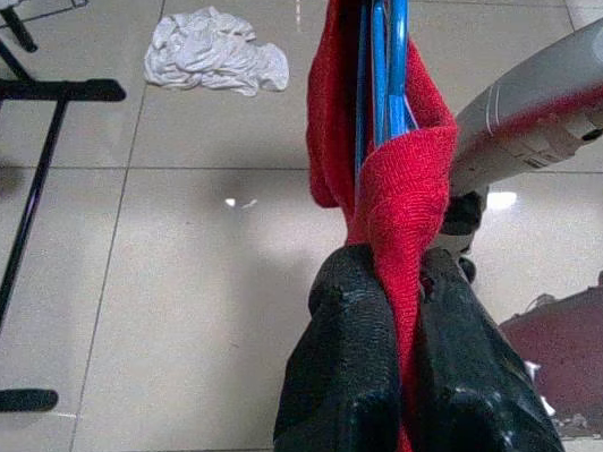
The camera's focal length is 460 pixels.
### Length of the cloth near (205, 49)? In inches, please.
~13.1in

